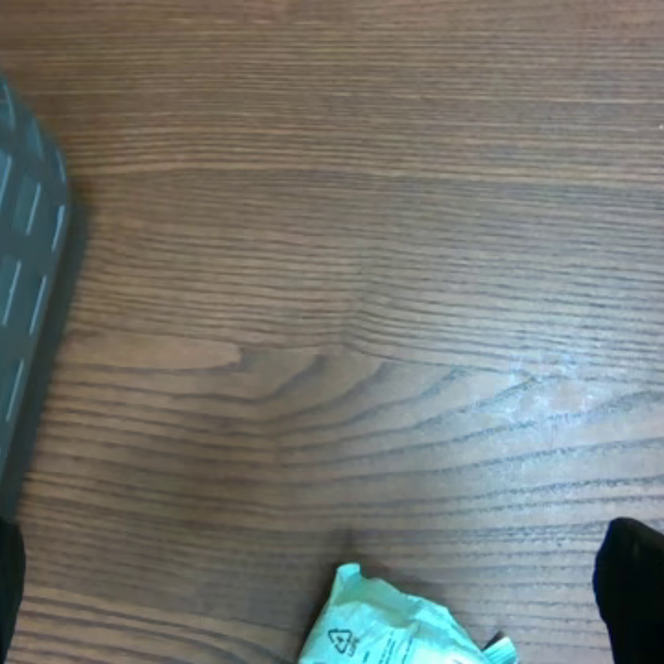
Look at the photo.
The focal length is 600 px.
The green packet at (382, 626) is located 162 mm from the end effector's fingertips.
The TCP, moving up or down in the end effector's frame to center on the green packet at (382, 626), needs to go 133 mm down.
